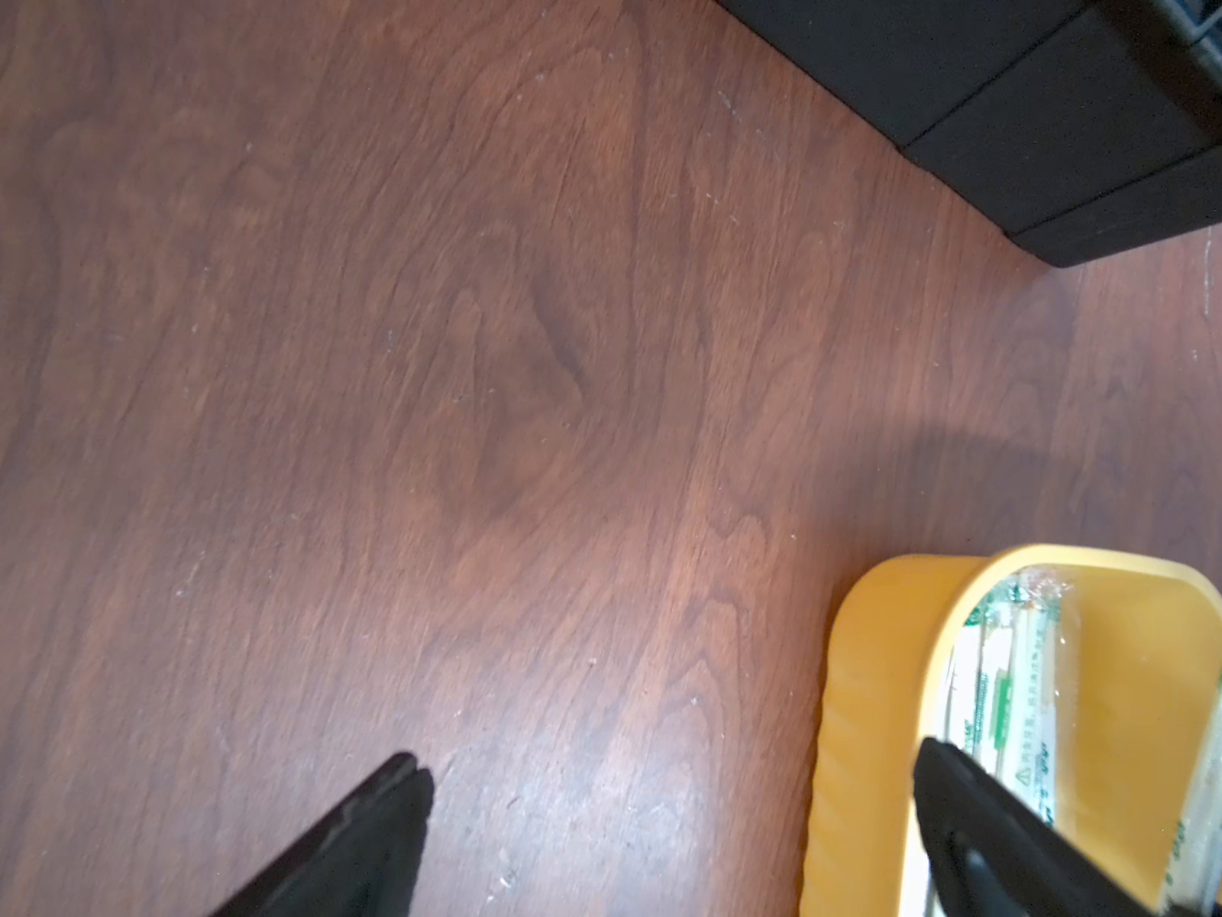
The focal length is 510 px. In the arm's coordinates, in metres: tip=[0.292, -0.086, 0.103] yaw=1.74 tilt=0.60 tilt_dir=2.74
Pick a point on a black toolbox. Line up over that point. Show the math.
Black toolbox: pixel (1114, 122)
Spot straight below the gripper: (591, 625)
Gap right in the image ~ 0.162 m
Gap up in the image ~ 0.160 m
Image right, in the arm's axes = (cos(yaw), sin(yaw)) = (cos(1.74), sin(1.74)) = (-0.168, 0.986)
Image up, in the arm's axes = (-sin(yaw), cos(yaw)) = (-0.986, -0.168)
Move = gap right * image right + gap up * image up = 0.162 * (-0.168, 0.986) + 0.160 * (-0.986, -0.168) = (-0.185, 0.133) m
Target = tip + move = (0.292, -0.086) + (-0.185, 0.133) = (0.107, 0.047) m
Length of the move = sqrt((-0.185)**2 + 0.133**2) = 0.228 m
Lined up already (within 0.02 m)? 0.228 >= 0.02, so no
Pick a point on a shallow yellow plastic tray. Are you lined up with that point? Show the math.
Shallow yellow plastic tray: pixel (1155, 644)
Spot straight below the gripper: (591, 625)
Gap right in the image ~ 0.228 m
Gap up in the image ~ -0.018 m
Image right, in the arm's axes = (cos(yaw), sin(yaw)) = (cos(1.74), sin(1.74)) = (-0.168, 0.986)
Image up, in the arm's axes = (-sin(yaw), cos(yaw)) = (-0.986, -0.168)
Move = gap right * image right + gap up * image up = 0.228 * (-0.168, 0.986) + (-0.018) * (-0.986, -0.168) = (-0.021, 0.228) m
Target = tip + move = (0.292, -0.086) + (-0.021, 0.228) = (0.271, 0.142) m
Length of the move = sqrt((-0.021)**2 + 0.228**2) = 0.229 m
Lined up (within 0.02 m)? 0.229 >= 0.02, so no
